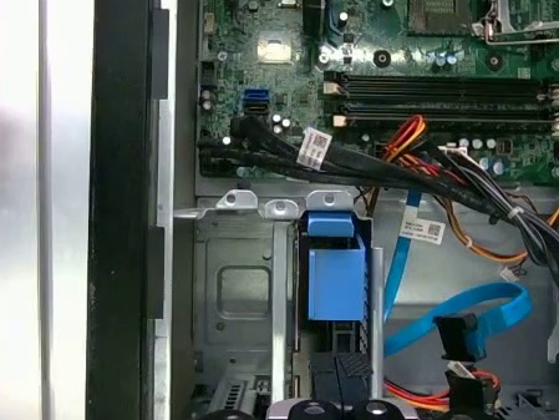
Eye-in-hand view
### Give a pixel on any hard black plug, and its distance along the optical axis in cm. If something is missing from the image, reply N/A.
(x=457, y=333), 15.4cm

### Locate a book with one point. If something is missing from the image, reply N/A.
N/A

